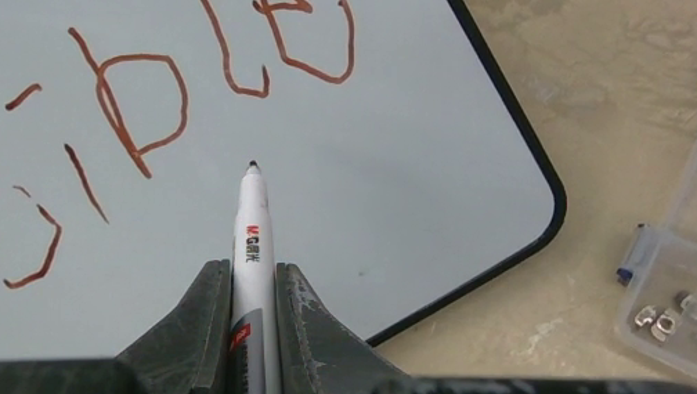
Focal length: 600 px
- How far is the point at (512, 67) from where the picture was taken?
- It's 358 millimeters away.
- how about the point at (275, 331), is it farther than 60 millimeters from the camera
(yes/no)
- Yes.
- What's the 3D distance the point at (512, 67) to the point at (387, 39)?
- About 146 millimeters, straight-line.
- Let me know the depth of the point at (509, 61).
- The point at (509, 61) sits about 360 millimeters away.
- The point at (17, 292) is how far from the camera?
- Roughly 264 millimeters.
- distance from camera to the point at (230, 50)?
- 232 millimeters or so.
